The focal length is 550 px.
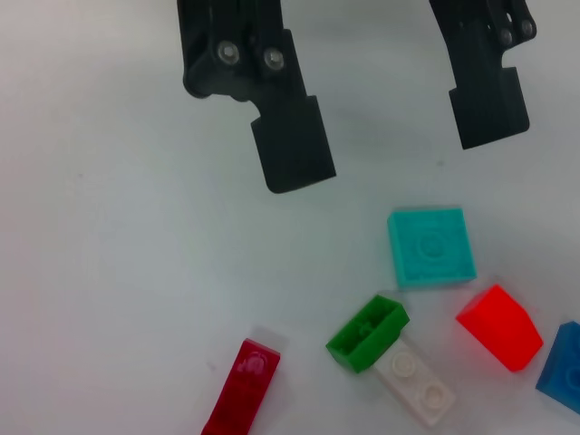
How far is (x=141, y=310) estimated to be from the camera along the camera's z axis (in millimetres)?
222

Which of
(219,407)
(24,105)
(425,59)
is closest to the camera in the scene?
(219,407)

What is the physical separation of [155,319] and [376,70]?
0.161 meters

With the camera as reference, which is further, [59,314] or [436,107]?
[436,107]

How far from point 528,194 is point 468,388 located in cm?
9.7

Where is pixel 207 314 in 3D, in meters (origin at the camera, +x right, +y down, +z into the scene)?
(-0.036, 0.038, 0.224)

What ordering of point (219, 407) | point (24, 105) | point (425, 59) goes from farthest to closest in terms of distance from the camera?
point (425, 59)
point (24, 105)
point (219, 407)

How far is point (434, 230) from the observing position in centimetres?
23.7

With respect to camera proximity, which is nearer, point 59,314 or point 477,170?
point 59,314

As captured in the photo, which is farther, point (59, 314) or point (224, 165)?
point (224, 165)

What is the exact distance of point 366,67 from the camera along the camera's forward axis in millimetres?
278

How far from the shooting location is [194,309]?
224 millimetres

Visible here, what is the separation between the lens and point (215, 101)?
261mm

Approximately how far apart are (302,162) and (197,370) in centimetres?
11.4

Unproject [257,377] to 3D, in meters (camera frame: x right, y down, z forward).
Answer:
(-0.014, 0.060, 0.209)

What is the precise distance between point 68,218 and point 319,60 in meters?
0.141

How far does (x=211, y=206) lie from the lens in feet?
0.792

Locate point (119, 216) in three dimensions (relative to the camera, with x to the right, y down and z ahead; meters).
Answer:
(-0.075, -0.002, 0.235)

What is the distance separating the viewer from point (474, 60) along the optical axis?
164mm

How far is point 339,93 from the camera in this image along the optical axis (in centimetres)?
27.1

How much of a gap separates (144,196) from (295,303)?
80 millimetres

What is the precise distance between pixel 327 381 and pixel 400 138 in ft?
0.393

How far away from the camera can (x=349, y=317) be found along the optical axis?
23.1 cm
